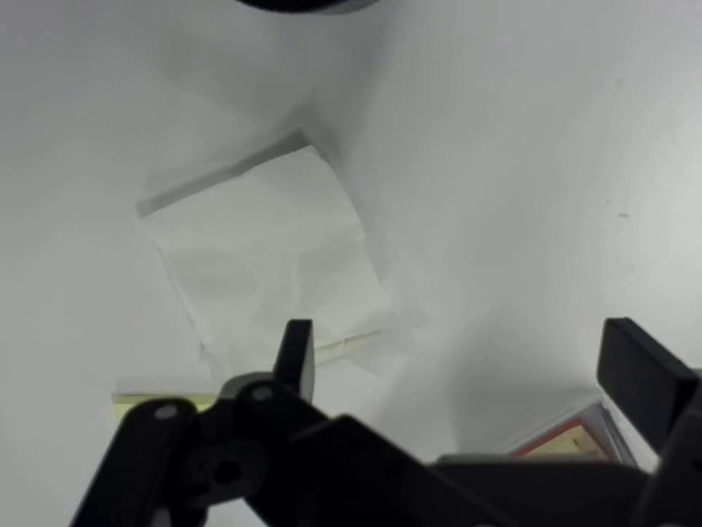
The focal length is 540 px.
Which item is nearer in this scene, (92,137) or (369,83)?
(369,83)

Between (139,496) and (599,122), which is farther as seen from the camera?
(599,122)

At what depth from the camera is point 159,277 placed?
351 millimetres

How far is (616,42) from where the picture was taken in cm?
26.8

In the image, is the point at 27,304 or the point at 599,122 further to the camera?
the point at 27,304

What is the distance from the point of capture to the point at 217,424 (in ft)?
0.370

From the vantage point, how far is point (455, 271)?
32.6 centimetres

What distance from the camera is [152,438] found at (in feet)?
0.328

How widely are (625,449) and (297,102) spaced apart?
0.271 m

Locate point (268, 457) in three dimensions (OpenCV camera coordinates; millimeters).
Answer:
(-17, 40, 110)

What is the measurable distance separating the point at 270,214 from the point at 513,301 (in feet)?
0.520

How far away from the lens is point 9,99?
12.35 inches

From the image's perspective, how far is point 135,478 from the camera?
90 millimetres

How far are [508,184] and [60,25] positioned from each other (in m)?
0.260

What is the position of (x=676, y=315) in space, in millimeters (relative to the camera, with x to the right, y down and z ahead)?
(196, 31, 320)

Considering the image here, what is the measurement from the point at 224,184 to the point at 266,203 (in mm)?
27

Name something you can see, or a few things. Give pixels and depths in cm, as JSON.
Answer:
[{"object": "white napkin", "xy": [272, 252], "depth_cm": 33.5}]

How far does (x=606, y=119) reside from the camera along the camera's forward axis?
28.2cm
